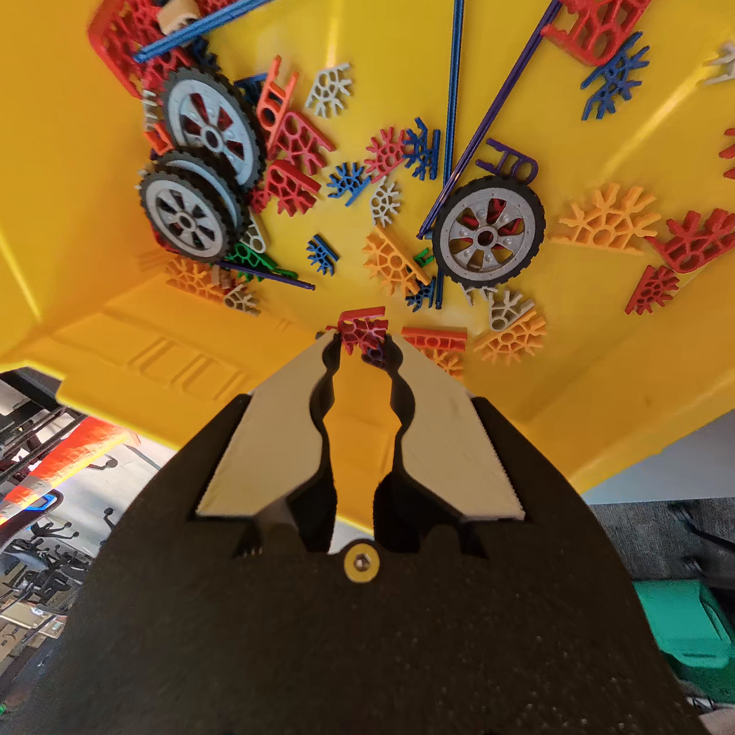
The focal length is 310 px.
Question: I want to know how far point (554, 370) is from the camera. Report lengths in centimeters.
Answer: About 17.8 cm.

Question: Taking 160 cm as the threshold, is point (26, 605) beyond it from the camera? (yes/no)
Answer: Yes.

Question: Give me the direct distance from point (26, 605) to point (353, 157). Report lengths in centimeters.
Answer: About 608.3 cm.

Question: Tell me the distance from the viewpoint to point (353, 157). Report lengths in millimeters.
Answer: About 137 mm.

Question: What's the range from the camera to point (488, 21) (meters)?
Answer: About 0.104 m.

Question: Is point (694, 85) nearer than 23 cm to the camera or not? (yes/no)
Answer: Yes.

